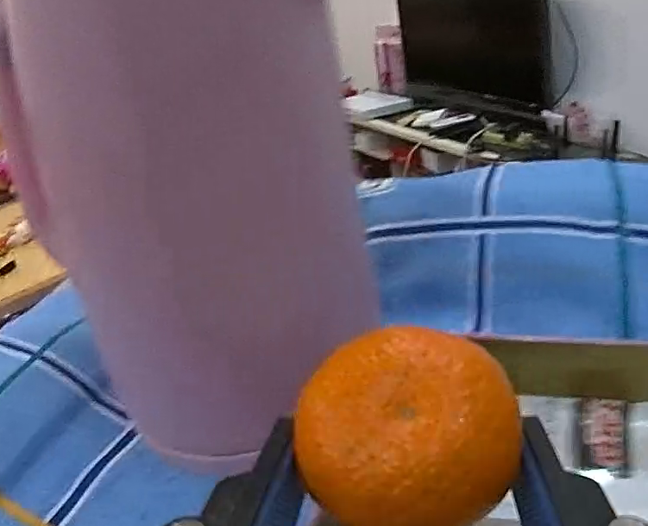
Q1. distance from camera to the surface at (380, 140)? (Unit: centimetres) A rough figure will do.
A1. 211 centimetres.

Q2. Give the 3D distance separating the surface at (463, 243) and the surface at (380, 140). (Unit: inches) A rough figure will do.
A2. 74 inches.

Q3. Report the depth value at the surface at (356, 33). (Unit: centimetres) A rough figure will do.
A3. 263 centimetres.

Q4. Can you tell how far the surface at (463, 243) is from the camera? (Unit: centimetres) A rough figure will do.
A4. 29 centimetres.

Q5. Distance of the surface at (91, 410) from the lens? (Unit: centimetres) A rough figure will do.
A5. 25 centimetres.

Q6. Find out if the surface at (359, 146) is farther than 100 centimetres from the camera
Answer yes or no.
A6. Yes.

